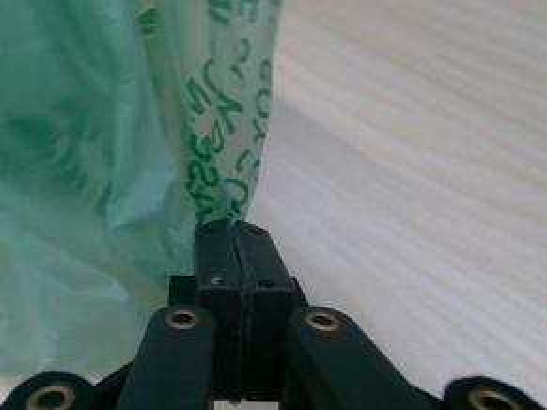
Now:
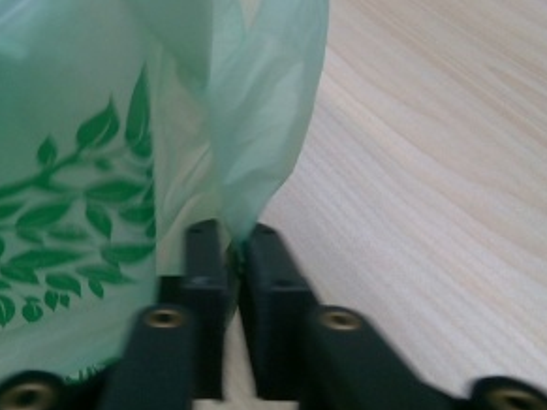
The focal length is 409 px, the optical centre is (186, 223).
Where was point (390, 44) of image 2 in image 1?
[345, 46]
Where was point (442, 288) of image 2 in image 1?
[428, 258]
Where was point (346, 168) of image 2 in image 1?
[320, 159]
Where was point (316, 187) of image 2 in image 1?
[294, 179]
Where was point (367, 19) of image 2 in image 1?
[321, 28]
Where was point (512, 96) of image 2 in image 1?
[464, 78]
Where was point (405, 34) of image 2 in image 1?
[357, 37]
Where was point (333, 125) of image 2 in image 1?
[302, 122]
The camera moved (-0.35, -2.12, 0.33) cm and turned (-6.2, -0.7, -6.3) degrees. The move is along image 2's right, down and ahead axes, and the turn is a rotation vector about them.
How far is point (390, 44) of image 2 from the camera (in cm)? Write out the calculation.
Match in image 1: (345, 46)
Lens distortion: small
Corrected for the turn = (345, 46) rotated by (6.2, 0.7, 6.3) degrees = (382, 10)
Shift in y = 10 - 44 = -34 px
Pixels from centre = 10 - 223 = -213 px
Depth = (focal length * move down - pixels from centre * move ahead) / shift = (409 * (-2.12) - (-213) * 0.33) / (-34) = (-867.08 - (-70.29)) / (-34) = -796.79 / (-34) = 23.4 cm
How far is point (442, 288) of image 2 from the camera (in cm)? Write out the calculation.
Match in image 1: (428, 258)
Lens distortion: small
Corrected for the turn = (428, 258) rotated by (6.2, 0.7, 6.3) degrees = (430, 240)
Shift in y = 240 - 288 = -48 px
Pixels from centre = 240 - 223 = 17 px
Depth = (focal length * move down - pixels from centre * move ahead) / shift = (409 * (-2.12) - 17 * 0.33) / (-48) = (-867.08 - 5.61) / (-48) = -872.69 / (-48) = 18.2 cm
